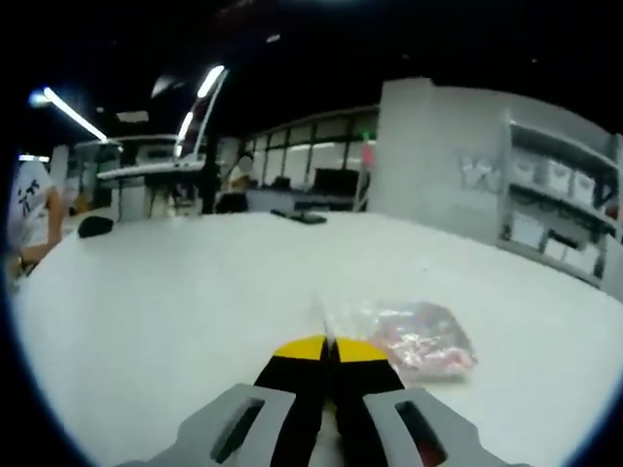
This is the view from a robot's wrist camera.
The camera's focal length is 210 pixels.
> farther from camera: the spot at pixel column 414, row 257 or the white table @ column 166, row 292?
the spot at pixel column 414, row 257
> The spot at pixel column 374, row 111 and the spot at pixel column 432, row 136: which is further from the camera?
the spot at pixel column 374, row 111
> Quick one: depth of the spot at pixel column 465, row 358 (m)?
0.098 meters
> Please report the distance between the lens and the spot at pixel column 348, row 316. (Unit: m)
0.167 meters
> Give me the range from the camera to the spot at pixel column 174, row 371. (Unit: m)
0.077 meters
